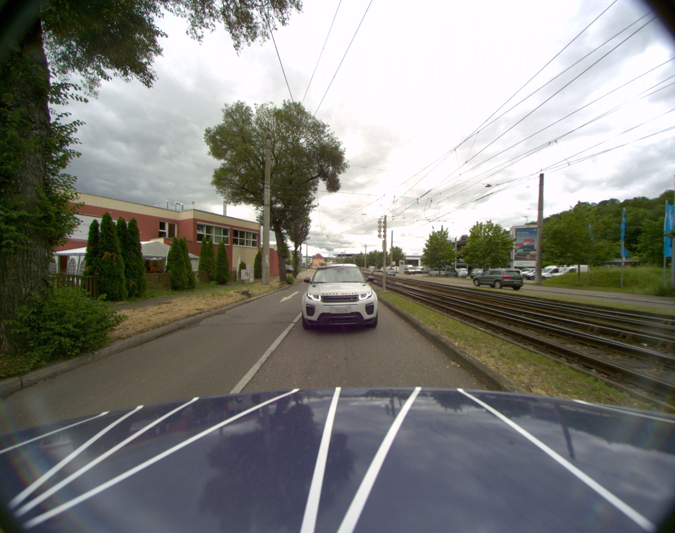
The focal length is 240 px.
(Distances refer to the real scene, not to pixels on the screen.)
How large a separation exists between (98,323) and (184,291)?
34.0 feet

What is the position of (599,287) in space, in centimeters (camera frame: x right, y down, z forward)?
(2322, 165, 2112)

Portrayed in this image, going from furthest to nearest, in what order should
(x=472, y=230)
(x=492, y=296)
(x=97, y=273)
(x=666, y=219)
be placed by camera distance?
(x=472, y=230), (x=666, y=219), (x=492, y=296), (x=97, y=273)

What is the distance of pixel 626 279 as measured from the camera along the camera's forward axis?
2091 cm

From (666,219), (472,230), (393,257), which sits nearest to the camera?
(666,219)

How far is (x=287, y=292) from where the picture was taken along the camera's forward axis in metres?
16.4

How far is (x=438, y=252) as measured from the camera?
45.2 metres

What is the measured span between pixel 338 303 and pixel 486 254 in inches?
1384

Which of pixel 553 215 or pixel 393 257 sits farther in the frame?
pixel 393 257

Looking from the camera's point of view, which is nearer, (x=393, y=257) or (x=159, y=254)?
(x=159, y=254)

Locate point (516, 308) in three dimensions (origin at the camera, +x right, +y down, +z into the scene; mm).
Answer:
(7158, 1596, 9550)

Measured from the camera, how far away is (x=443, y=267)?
44.7 m

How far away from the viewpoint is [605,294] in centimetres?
1721

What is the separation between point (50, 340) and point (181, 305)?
19.4 feet

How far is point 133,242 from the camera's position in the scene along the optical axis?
10310 millimetres

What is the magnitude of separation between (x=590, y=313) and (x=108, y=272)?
1852cm

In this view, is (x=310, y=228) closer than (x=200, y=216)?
No

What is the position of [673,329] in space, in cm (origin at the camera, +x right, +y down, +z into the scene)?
(976, 177, 692)

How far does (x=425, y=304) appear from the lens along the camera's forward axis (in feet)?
35.5

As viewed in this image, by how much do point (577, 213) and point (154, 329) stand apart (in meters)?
30.8

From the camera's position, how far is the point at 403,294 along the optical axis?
14.1 metres

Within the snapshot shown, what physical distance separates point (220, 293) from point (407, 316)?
8.70 metres

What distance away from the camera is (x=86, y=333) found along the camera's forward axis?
4.06 metres
